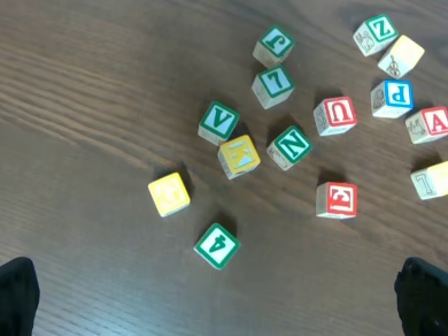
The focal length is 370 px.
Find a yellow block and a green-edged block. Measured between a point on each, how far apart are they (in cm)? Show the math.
Yellow block: at (171, 199), depth ≈ 33.7 cm
Green-edged block: at (217, 245), depth ≈ 33.0 cm
Offset in the image plane ≈ 5.7 cm
Depth offset = 33.7 − 33.0 = 0.7 cm
Distance = √(offset in the image plane² + depth offset²) = √(5.7² + 0.7²) = 5.7 cm
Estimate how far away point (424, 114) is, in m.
0.384
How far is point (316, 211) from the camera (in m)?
0.376
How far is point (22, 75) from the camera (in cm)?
38.6
